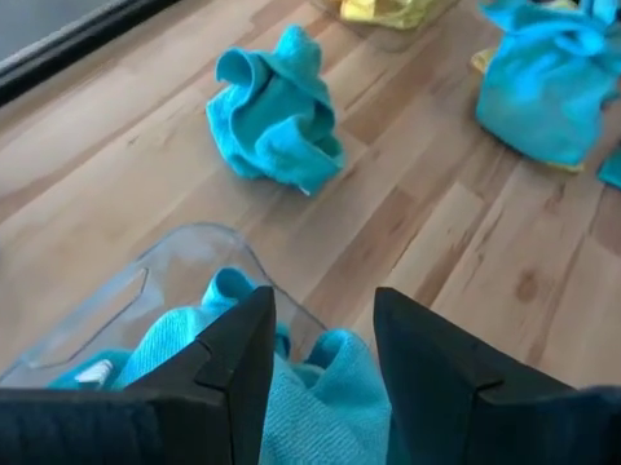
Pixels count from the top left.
Would you need to subtract from the light blue towel at (563, 58)'s x-coordinate to reach the centre's x?
A. yes B. no
A. yes

From which side should air be blown at the light blue towel at (563, 58) to move it away from the photo's middle, right or left?
A. left B. right
A. left

